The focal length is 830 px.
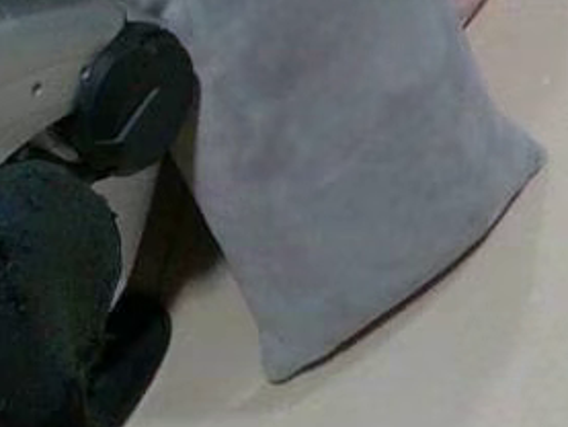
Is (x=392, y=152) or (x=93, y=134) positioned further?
(x=392, y=152)

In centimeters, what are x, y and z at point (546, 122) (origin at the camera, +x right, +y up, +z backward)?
(22.0, 7.6, -68.9)

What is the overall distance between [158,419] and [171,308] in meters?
0.092

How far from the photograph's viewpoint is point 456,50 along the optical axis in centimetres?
57.6

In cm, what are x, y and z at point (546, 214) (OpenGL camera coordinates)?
(21.0, -0.1, -66.4)

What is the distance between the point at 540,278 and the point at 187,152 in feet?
1.013

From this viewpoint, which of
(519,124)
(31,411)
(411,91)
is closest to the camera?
(31,411)

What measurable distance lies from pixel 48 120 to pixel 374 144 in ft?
0.700

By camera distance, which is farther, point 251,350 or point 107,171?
point 251,350

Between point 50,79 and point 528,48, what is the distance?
0.459 metres

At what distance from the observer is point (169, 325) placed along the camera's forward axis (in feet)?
2.356

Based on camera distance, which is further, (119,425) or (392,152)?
(119,425)

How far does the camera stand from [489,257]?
66.2 cm

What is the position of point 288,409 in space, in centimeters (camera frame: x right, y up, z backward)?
(0.3, -15.0, -65.9)

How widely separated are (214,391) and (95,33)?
0.349m

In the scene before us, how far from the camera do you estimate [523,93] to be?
2.300 ft

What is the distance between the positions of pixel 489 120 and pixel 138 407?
14.37 inches

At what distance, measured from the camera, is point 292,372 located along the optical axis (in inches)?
26.04

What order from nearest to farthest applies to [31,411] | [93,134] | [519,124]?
[31,411]
[93,134]
[519,124]

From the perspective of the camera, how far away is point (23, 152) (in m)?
0.426

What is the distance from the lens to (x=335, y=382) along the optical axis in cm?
65.5

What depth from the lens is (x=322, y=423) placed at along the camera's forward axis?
647mm

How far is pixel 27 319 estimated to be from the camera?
0.079 meters
